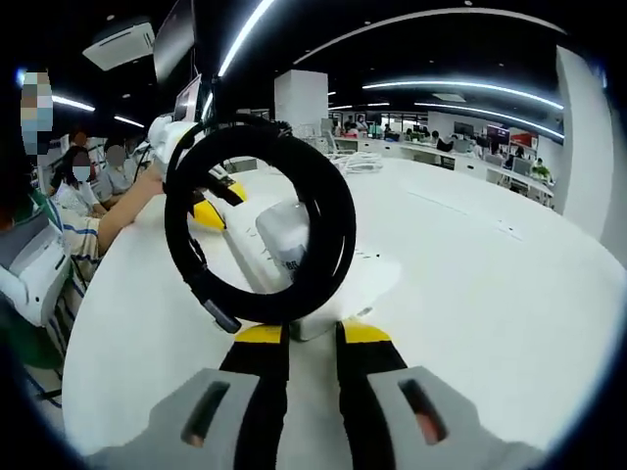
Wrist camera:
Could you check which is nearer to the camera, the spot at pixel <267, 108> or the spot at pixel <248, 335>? The spot at pixel <248, 335>.
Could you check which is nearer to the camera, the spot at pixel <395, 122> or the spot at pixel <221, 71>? The spot at pixel <221, 71>.
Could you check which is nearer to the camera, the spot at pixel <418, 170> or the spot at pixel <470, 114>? The spot at pixel <418, 170>.
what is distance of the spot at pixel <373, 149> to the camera 2.86 meters.
